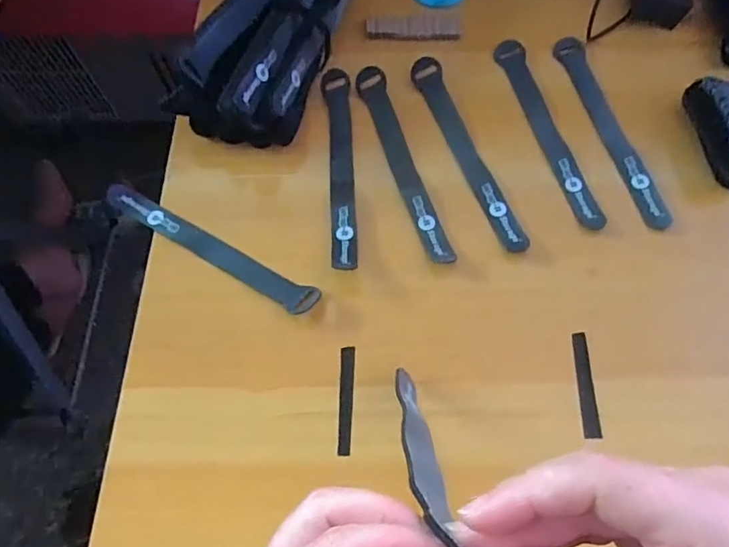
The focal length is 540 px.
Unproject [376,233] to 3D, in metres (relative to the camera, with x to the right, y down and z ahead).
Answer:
(0.010, -0.032, 0.426)

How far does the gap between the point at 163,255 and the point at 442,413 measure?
0.243 meters

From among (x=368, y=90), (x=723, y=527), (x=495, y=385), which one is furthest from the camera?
(x=368, y=90)

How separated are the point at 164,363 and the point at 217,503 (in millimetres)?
103

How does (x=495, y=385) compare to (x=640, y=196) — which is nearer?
(x=495, y=385)

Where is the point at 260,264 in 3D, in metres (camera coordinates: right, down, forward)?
(-0.080, -0.007, 0.420)

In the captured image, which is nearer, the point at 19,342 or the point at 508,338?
the point at 508,338

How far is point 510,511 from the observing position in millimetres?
163

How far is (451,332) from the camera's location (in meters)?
0.391

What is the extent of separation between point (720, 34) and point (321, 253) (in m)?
0.431

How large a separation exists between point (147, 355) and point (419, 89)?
31.9 centimetres

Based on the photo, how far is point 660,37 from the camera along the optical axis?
0.503 m

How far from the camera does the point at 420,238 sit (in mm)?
420

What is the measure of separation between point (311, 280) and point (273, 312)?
3.8cm

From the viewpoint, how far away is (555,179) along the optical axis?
43.8cm

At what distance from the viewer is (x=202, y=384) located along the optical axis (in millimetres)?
377

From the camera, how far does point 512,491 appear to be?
0.538ft

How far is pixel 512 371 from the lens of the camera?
376 millimetres

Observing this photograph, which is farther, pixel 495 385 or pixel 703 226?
pixel 703 226

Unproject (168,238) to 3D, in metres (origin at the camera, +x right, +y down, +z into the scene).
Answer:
(-0.154, -0.028, 0.431)

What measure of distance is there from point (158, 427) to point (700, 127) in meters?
0.480

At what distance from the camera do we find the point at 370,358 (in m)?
0.382

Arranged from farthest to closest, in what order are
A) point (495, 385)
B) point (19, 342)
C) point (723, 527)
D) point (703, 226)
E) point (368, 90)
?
point (19, 342)
point (368, 90)
point (703, 226)
point (495, 385)
point (723, 527)
